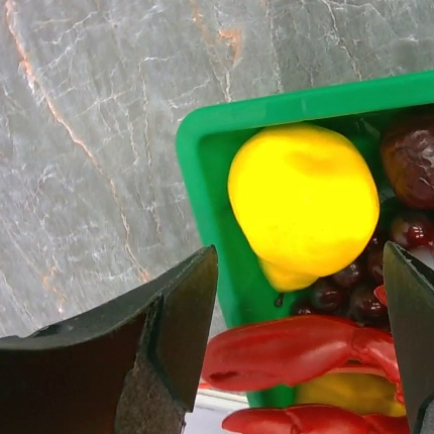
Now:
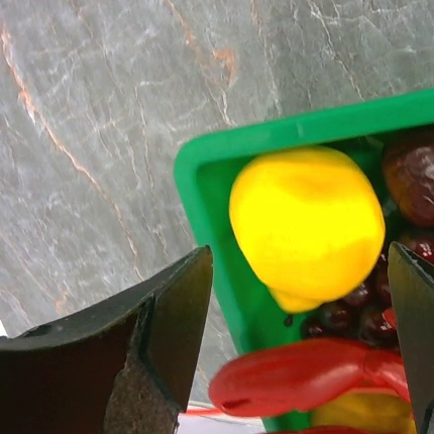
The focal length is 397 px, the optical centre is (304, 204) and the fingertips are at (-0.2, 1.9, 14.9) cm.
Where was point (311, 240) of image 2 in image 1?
[307, 214]
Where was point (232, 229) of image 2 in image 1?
[230, 203]
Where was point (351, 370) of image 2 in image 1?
[340, 347]
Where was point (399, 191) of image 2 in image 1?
[395, 172]
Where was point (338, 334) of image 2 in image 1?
[328, 313]
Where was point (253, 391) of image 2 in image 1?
[242, 363]
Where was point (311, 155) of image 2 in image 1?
[312, 133]
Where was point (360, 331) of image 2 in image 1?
[350, 312]
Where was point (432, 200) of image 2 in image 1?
[427, 181]
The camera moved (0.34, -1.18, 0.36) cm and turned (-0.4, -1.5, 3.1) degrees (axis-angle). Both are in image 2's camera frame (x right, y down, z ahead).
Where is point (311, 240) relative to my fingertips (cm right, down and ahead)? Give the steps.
Match in image 1: (307, 214)
Lens distortion: small
With the camera's turn undone = (307, 214) rotated by (0.4, 1.5, -3.1) degrees = (318, 211)
Parallax in y = 211 - 240 = -29 px
Pixels from centre = 211 - 204 = 7 px
Depth = (focal length * move down - pixels from centre * move ahead) / parallax = (397 * (-1.18) - 7 * 0.36) / (-29) = (-468.46 - 2.52) / (-29) = -470.98 / (-29) = 16.2 cm
Right of the camera = (x - centre x) * depth / focal length = (311 - 304) * 16.2 / 397 = 0.3 cm
Down from the camera = (y - centre y) * depth / focal length = (240 - 204) * 16.2 / 397 = 1.5 cm
From the fingertips = (right, down, depth) - fingertips = (0.3, 1.5, 16.2) - (-0.2, 1.9, 14.9) = (0.5, -0.4, 1.3) cm
Is that point where the fingertips would close? maybe
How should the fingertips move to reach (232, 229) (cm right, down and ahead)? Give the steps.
Match in image 1: (230, 203)
Lens distortion: small
With the camera's turn undone = (230, 203) rotated by (0.4, 1.5, -3.1) degrees = (241, 204)
Parallax in y = 204 - 229 = -25 px
Pixels from centre = 204 - 204 = 0 px
Depth = (focal length * move down - pixels from centre * move ahead) / parallax = (397 * (-1.18) - 0 * 0.36) / (-25) = (-468.46 - 0) / (-25) = -468.46 / (-25) = 18.7 cm
Right of the camera = (x - centre x) * depth / focal length = (232 - 304) * 18.7 / 397 = -3.4 cm
Down from the camera = (y - centre y) * depth / focal length = (229 - 204) * 18.7 / 397 = 1.2 cm
From the fingertips = (right, down, depth) - fingertips = (-3.4, 1.2, 18.7) - (-0.2, 1.9, 14.9) = (-3.2, -0.7, 3.8) cm
Is that point where the fingertips would close? no
